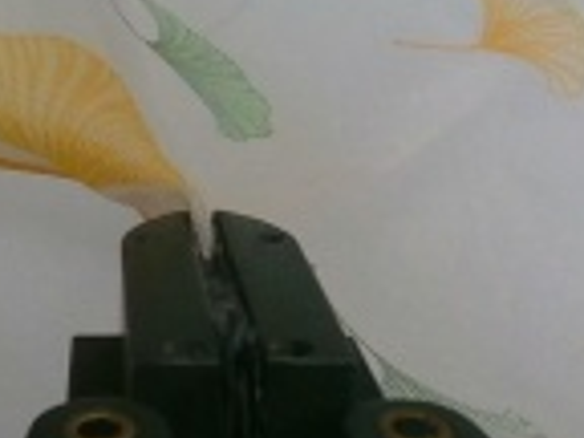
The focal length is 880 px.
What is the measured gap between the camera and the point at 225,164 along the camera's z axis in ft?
0.804

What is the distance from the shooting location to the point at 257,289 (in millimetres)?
99

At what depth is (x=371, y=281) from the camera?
0.230m

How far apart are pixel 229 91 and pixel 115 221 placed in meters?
0.056

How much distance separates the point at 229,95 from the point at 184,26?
0.103ft

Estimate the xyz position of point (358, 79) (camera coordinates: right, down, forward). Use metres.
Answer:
(0.018, -0.041, 0.270)

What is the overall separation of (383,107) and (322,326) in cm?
17.9

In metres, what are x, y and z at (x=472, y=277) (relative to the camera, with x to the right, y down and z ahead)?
(0.044, 0.015, 0.235)

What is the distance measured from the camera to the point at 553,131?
267 mm

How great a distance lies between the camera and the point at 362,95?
26.6 centimetres

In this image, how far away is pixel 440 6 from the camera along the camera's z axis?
29.1 cm

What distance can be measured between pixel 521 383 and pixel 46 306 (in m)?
0.115

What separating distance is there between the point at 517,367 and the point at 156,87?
0.124 m

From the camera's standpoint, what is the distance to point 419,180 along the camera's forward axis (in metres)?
0.251

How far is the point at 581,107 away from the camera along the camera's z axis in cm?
27.3

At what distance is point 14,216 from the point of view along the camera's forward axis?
227 millimetres

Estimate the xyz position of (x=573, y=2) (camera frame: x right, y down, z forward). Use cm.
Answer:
(8.6, -6.8, 29.8)
